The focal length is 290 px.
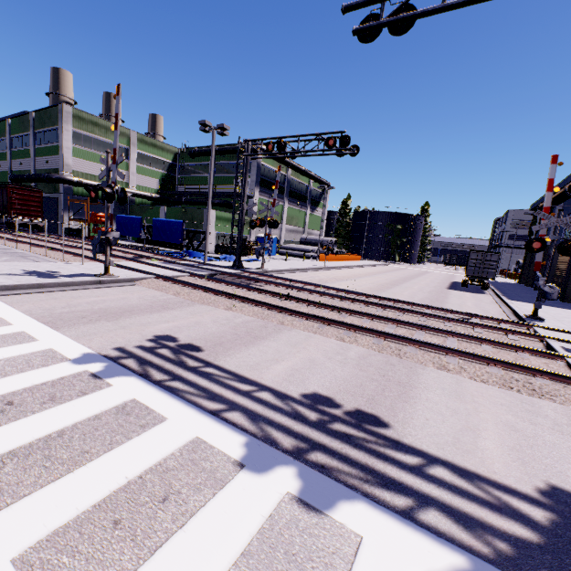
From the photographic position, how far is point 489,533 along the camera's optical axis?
2.93 meters

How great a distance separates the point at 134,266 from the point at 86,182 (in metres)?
27.3

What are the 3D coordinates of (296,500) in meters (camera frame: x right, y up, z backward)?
(0.12, -2.26, -3.07)

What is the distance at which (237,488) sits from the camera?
314cm

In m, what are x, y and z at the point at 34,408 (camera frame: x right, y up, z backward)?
(-3.48, -1.71, -4.06)

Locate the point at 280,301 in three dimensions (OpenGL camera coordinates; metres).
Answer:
(-0.19, -0.69, -12.28)

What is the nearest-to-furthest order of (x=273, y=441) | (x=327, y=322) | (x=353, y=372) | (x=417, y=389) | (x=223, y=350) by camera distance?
(x=273, y=441)
(x=417, y=389)
(x=353, y=372)
(x=223, y=350)
(x=327, y=322)

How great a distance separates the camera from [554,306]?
19510mm

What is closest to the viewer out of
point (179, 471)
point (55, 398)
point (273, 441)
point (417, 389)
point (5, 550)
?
point (5, 550)

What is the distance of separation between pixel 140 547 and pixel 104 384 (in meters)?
3.04

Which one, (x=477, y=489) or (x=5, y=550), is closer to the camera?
(x=5, y=550)

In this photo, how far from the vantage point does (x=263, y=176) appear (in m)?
41.6

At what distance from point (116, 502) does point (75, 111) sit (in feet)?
150

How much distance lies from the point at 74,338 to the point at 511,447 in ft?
27.9

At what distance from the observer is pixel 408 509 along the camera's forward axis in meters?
3.11

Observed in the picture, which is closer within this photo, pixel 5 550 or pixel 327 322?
pixel 5 550

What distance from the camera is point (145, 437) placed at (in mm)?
3754

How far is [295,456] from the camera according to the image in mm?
3700

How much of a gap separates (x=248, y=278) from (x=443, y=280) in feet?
87.7

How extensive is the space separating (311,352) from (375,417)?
8.87ft

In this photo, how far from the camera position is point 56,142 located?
35.4 meters

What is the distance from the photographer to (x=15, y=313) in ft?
25.3

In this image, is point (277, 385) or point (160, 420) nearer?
point (160, 420)
